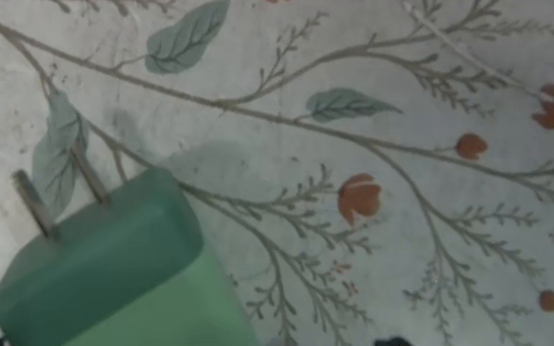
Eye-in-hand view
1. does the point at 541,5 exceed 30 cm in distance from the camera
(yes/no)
no
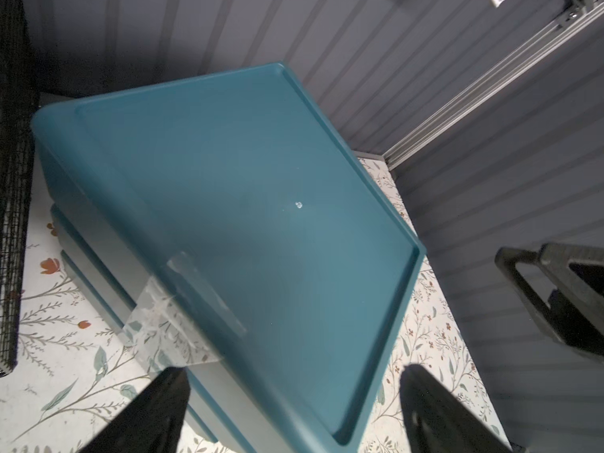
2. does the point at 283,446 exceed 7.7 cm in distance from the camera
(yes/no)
yes
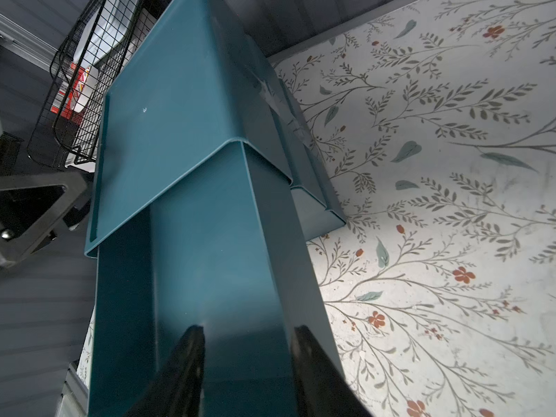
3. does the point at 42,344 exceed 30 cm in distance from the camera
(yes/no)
yes
